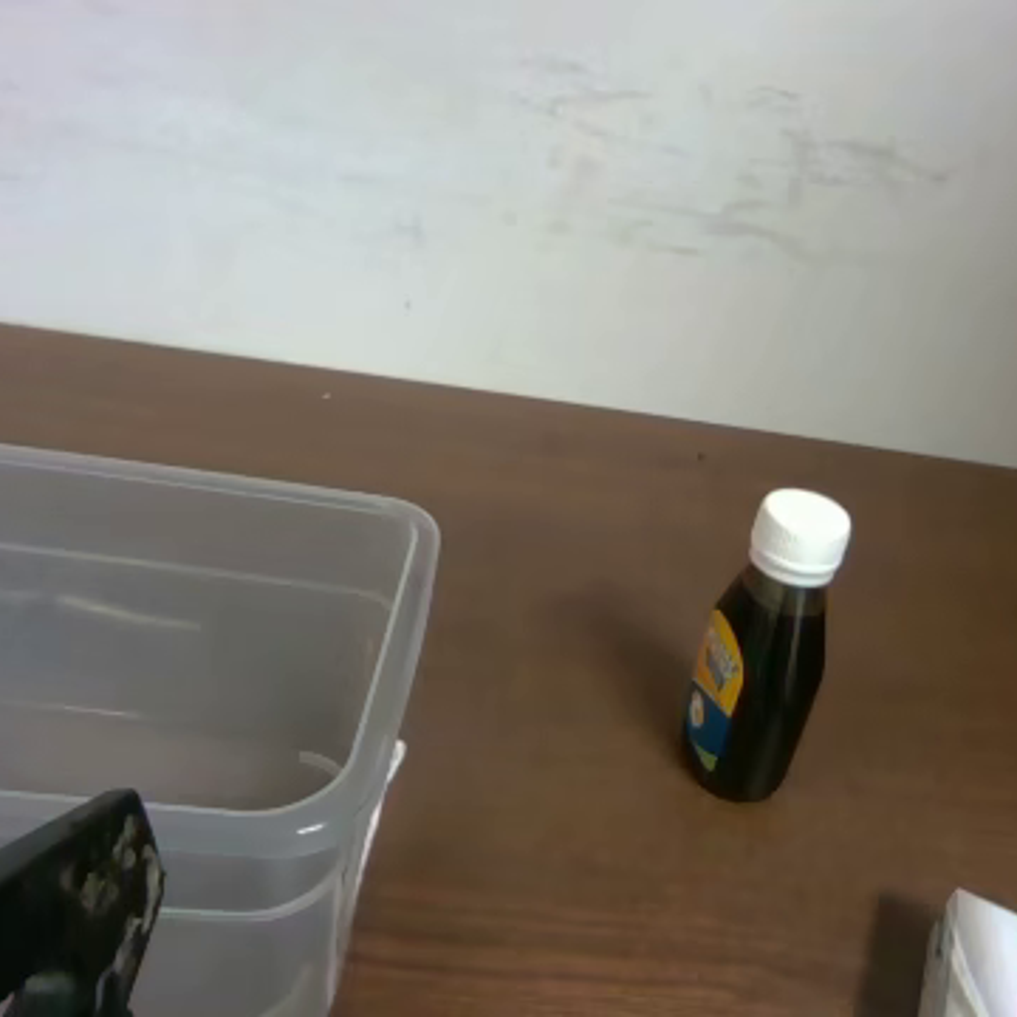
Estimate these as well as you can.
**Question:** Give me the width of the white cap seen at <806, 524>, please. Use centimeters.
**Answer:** Roughly 2.9 cm.

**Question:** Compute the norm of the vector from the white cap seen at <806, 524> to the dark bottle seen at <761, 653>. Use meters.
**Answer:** I get 0.048 m.

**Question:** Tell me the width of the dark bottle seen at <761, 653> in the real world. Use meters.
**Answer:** That'd be about 0.039 m.

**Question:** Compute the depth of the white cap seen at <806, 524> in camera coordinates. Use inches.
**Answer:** Estimated at 11.6 in.

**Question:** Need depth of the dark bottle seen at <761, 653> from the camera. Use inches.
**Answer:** Somewhere near 12.1 in.

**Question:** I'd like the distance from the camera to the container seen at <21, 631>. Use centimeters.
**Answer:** Looks like 29.6 cm.

